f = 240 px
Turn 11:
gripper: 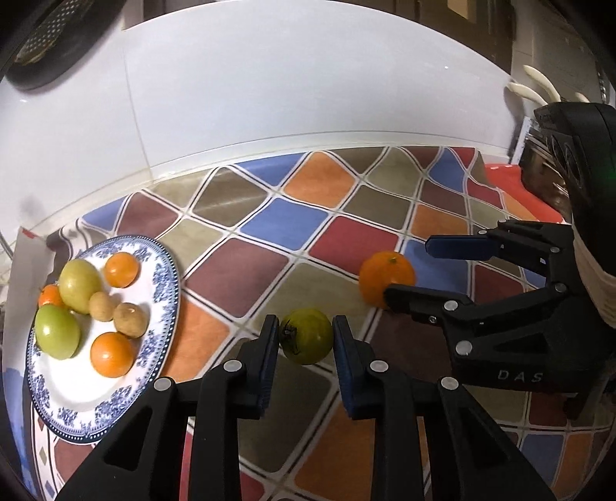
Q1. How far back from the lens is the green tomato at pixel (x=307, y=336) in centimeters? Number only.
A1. 10.8

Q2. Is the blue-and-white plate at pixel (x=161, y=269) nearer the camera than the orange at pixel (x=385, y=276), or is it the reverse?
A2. orange

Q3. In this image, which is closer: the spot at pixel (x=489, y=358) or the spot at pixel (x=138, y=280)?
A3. spot at pixel (x=489, y=358)

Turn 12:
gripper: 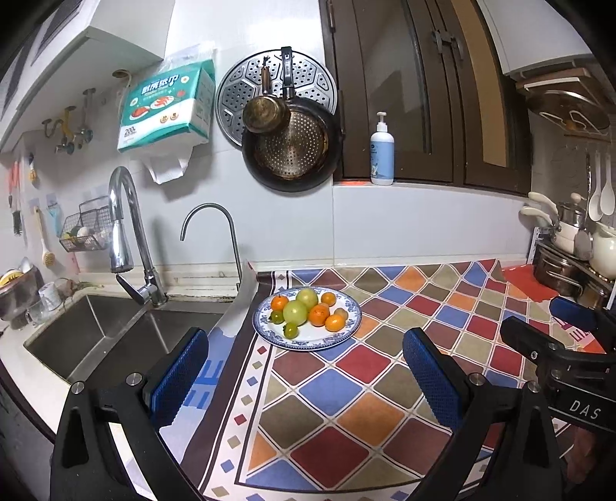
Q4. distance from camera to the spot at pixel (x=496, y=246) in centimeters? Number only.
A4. 57.4

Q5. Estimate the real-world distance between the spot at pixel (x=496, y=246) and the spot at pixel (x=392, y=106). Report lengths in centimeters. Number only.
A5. 53.0

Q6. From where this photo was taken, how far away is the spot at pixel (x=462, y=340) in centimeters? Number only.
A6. 36.3

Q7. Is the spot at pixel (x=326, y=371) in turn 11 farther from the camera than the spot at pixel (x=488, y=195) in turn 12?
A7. No.

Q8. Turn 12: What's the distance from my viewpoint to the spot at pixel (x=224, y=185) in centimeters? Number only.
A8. 54.9

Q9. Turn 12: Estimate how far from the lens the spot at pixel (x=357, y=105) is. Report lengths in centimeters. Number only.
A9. 51.8

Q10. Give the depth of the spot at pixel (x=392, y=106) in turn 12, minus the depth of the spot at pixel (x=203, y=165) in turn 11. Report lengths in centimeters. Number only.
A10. 28.0

